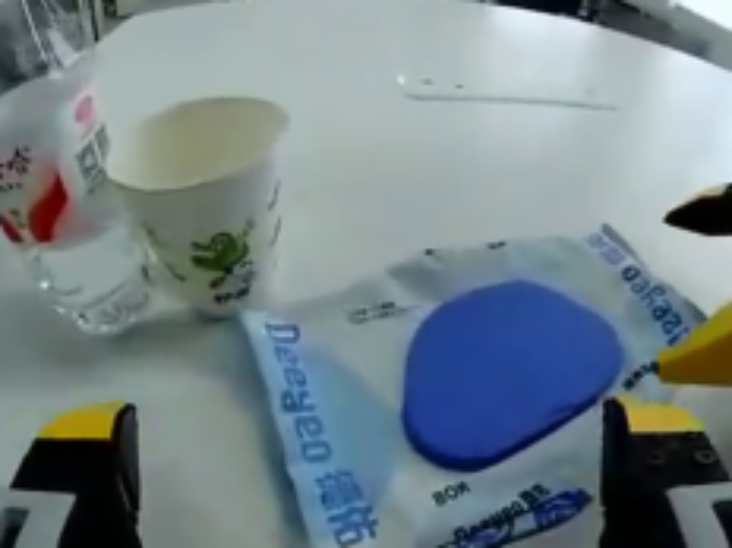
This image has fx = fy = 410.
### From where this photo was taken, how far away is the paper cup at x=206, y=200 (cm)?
12.6 cm

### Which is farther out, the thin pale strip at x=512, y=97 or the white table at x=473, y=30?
the white table

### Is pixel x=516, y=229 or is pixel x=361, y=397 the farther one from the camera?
pixel x=516, y=229

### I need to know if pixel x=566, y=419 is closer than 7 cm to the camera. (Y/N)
N

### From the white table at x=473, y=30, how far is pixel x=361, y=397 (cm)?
65.1 cm

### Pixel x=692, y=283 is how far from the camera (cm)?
21.5 cm

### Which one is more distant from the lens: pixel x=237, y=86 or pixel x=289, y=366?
pixel x=237, y=86

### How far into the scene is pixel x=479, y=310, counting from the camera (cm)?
18.0 cm

